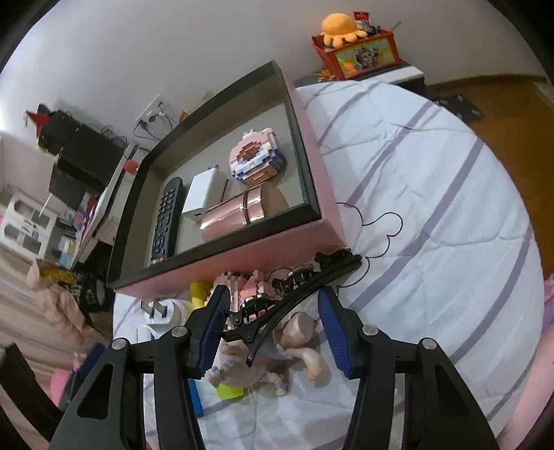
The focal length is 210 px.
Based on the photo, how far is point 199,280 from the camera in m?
0.169

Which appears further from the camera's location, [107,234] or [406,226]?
[107,234]

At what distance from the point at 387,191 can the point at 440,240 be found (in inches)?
1.95

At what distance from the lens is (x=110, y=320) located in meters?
1.366

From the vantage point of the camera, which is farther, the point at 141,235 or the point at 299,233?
the point at 141,235

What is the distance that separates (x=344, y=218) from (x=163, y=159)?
1.056 ft

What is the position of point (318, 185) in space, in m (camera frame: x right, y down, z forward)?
(0.024, -0.027, 0.109)

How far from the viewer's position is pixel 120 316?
27.6cm

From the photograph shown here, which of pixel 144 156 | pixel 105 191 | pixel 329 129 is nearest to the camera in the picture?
pixel 329 129

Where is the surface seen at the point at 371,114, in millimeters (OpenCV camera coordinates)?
(89, -111, 156)

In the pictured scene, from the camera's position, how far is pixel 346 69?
0.618 m

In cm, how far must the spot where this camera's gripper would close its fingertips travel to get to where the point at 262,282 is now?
1.5

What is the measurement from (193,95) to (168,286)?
107.9 centimetres

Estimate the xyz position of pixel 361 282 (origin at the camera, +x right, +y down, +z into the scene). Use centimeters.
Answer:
(5.3, 2.7, 11.8)

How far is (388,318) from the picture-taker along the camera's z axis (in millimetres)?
101

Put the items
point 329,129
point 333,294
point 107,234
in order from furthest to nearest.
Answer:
point 107,234
point 329,129
point 333,294

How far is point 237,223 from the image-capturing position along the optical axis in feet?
0.421

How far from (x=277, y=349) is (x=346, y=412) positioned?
0.200ft

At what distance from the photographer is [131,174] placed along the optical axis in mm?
969

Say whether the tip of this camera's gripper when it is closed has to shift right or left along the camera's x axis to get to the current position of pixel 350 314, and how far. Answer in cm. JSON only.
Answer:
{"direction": "right", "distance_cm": 3.3}

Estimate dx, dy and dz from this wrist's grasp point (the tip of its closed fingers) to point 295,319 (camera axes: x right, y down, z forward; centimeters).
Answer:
(1.1, 0.7, -2.2)

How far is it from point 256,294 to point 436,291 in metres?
0.111

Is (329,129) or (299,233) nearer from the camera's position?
(299,233)

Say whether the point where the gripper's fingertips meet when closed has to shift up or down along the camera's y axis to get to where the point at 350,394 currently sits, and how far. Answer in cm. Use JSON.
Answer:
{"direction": "down", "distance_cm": 5.5}

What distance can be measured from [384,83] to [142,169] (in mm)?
381

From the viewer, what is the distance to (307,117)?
0.633ft

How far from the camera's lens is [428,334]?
0.084m
